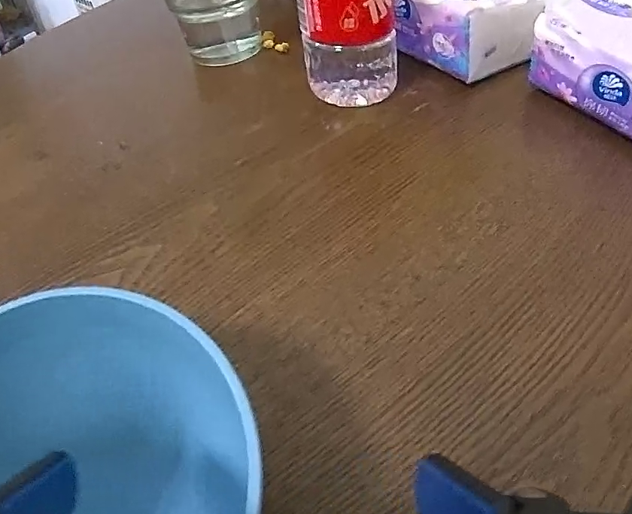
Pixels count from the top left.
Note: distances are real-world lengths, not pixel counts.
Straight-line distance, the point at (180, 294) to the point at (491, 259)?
16.4 centimetres
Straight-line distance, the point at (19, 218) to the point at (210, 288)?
16.5 centimetres
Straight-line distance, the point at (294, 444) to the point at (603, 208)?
22.8 centimetres
